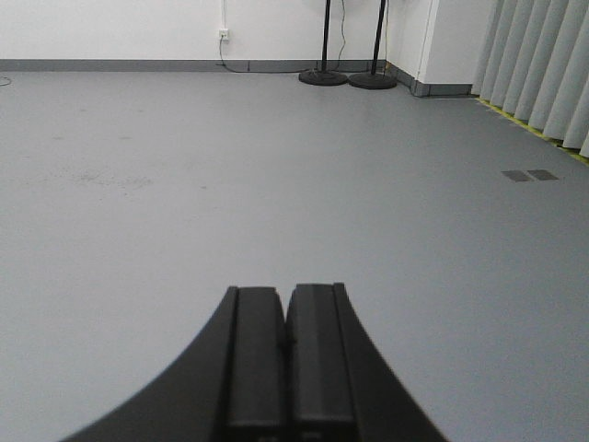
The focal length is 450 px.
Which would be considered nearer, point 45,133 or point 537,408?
point 537,408

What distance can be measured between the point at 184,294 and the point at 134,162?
102.0 centimetres

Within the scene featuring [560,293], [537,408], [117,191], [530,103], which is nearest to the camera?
[537,408]

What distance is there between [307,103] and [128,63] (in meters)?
1.55

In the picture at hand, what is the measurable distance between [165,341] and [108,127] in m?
1.70

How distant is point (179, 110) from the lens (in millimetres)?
2863

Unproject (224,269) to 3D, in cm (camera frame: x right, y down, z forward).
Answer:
(-20.8, 22.0, 149.8)

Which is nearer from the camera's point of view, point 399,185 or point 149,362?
point 149,362

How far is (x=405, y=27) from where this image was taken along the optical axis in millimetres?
3511

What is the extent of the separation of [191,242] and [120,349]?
50.0 cm

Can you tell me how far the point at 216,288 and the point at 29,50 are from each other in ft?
9.95

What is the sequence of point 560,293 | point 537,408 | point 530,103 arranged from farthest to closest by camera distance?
point 530,103
point 560,293
point 537,408

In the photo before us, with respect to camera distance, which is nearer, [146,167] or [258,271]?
[258,271]

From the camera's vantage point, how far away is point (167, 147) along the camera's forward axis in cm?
234.6

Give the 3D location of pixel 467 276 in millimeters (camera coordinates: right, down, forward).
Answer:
(590, 243, 1505)

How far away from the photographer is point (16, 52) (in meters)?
3.45

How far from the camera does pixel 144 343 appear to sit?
121.1cm

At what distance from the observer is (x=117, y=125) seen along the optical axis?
2600 millimetres

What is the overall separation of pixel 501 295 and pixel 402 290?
0.30m

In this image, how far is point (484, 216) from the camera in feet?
6.06

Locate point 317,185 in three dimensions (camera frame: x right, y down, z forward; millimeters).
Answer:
(138, -77, 2037)

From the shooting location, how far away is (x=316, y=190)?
2001 mm

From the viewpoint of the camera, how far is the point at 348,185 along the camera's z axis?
204.6 centimetres
